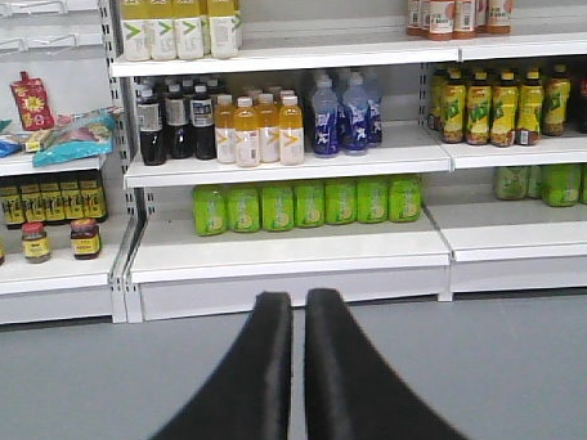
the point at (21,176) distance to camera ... 1.85 m
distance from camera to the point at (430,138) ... 1.87 m
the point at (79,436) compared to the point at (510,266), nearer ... the point at (79,436)
